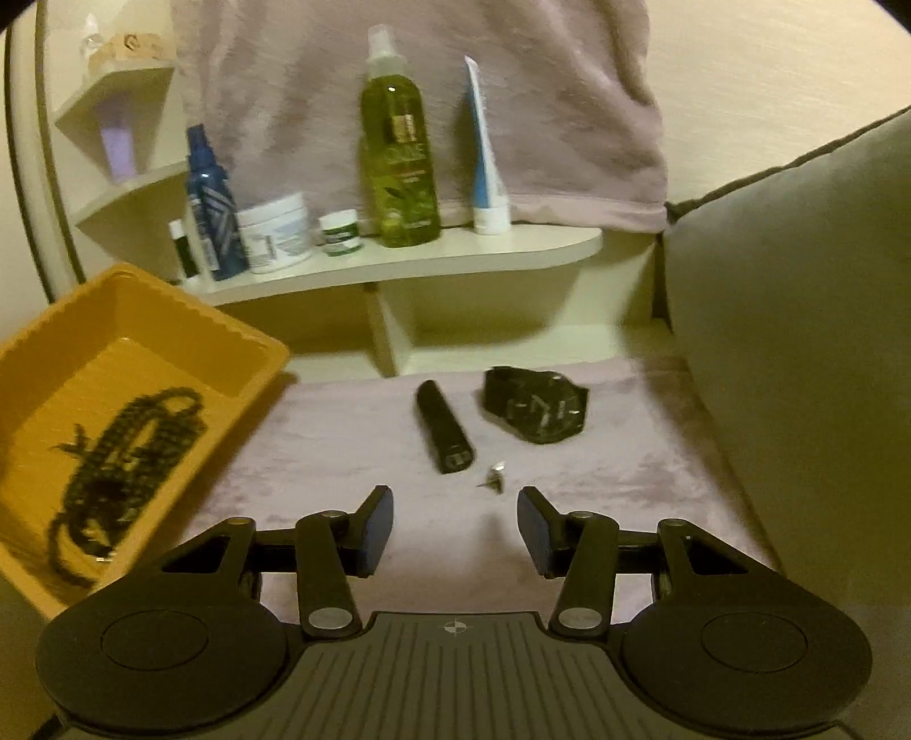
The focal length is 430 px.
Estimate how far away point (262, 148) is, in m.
0.311
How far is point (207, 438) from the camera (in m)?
0.238
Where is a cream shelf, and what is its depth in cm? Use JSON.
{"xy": [513, 245], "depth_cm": 27.6}
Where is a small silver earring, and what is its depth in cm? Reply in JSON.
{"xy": [494, 476], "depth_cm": 23.4}
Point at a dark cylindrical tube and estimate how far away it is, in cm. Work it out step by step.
Position in the image: (444, 427)
Opposite edges: (425, 433), (458, 420)
Span in pixels = √((458 − 425)² + (433 − 420)²) = 35 px
True span ≈ 2.1 cm
Depth = focal length × true span / span in pixels = 430 × 2.1 / 35 = 25.8 cm
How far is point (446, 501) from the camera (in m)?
0.223
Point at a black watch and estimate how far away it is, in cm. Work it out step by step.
Position in the image: (536, 410)
Opposite edges: (530, 442), (538, 370)
Span in pixels = √((538 − 530)² + (442 − 370)²) = 72 px
True span ≈ 4.4 cm
Depth = focal length × true span / span in pixels = 430 × 4.4 / 72 = 26.3 cm
